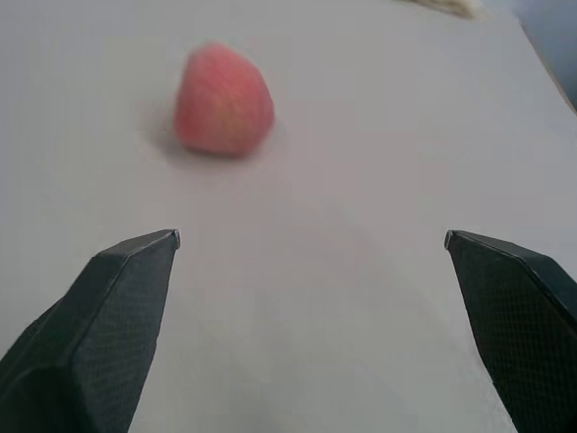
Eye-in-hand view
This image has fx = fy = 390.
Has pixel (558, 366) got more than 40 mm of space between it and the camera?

yes

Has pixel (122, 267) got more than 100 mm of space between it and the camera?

no

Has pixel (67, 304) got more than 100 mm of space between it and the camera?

no

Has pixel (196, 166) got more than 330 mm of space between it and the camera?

no

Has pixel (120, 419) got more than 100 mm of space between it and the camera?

no

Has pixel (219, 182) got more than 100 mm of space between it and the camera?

yes

